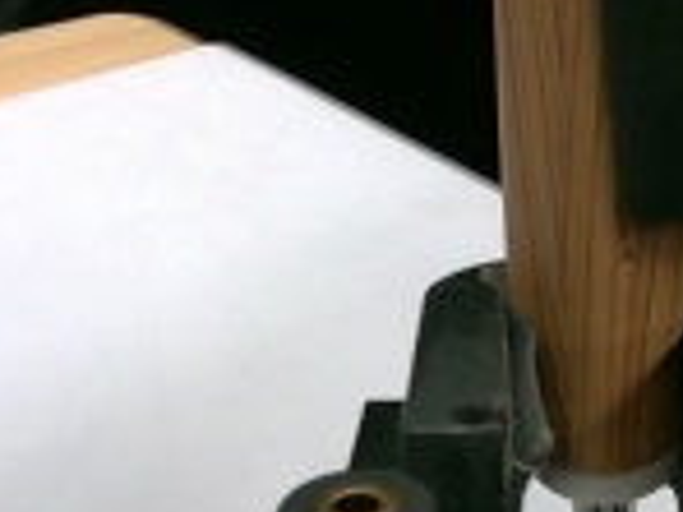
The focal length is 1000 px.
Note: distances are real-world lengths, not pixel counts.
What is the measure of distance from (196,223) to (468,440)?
1.214 feet

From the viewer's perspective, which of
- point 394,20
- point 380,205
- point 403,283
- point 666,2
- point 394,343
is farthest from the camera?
point 394,20

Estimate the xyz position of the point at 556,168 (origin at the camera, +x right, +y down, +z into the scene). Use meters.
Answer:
(0.017, -0.007, 0.079)

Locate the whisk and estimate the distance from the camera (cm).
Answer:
(583, 71), 7.2 cm

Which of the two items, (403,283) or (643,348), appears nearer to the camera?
(643,348)

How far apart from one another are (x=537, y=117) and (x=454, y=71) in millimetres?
1164

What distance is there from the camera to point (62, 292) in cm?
38.1

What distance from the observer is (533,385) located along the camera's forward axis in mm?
87

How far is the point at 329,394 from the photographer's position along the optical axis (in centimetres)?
36.1

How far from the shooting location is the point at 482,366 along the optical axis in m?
0.082

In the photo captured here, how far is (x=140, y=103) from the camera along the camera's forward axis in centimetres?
51.4

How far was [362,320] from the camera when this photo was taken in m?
0.401

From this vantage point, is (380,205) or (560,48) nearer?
(560,48)

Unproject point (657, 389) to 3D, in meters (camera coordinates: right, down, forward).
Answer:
(0.029, 0.012, 0.089)

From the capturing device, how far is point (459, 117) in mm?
1235

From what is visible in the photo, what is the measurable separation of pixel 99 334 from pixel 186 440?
5.8 centimetres

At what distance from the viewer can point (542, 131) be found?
0.078 meters

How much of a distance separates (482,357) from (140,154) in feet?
1.337
